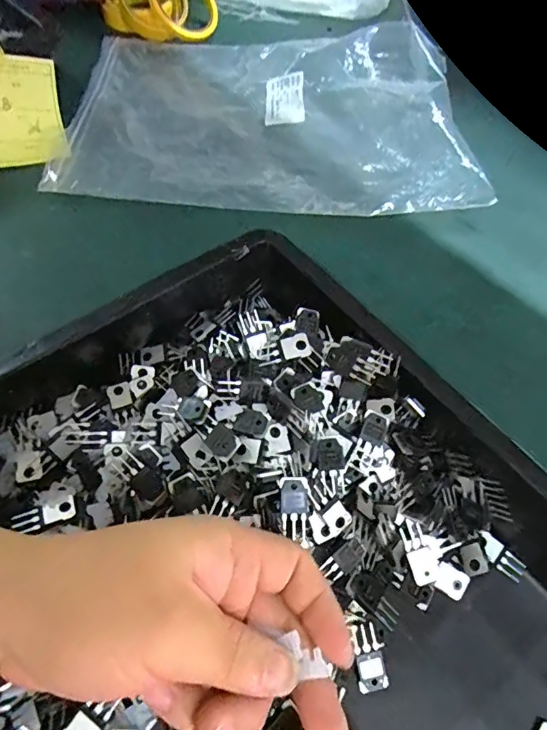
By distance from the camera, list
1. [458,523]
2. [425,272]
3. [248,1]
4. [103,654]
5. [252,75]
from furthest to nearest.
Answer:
[248,1] > [252,75] > [425,272] > [458,523] > [103,654]

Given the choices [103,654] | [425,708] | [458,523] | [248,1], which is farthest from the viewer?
[248,1]

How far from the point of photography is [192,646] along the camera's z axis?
17.2 cm

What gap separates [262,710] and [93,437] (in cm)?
18.6

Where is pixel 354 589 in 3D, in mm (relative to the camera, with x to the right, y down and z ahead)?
(46, 127, 269)

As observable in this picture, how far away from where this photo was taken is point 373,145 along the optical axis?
538 millimetres

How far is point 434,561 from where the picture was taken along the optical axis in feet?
0.963

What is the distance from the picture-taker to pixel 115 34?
637 mm

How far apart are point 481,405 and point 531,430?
0.133 ft

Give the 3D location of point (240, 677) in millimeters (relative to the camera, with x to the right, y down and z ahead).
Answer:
(-13, 119, 181)

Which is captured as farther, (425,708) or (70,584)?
(425,708)

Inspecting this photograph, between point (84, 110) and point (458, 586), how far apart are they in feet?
1.949

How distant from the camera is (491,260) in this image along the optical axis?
0.447m

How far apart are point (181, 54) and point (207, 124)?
158mm

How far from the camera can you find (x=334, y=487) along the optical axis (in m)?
0.281

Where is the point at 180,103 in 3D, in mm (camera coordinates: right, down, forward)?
(-111, -311, 566)

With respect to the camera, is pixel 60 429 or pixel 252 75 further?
pixel 252 75

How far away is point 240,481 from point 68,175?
0.378 meters

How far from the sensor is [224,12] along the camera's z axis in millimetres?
706

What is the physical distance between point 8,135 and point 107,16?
29.5 centimetres

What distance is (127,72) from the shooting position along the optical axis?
0.588 meters

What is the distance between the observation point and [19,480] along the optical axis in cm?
29.3

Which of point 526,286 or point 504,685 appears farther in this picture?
point 526,286
